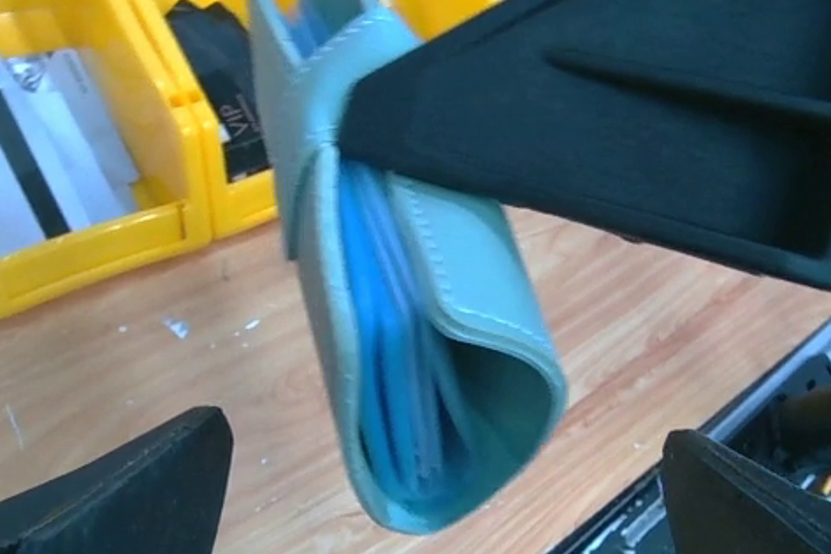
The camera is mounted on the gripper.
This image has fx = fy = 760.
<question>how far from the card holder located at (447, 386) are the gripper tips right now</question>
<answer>0.025m.</answer>
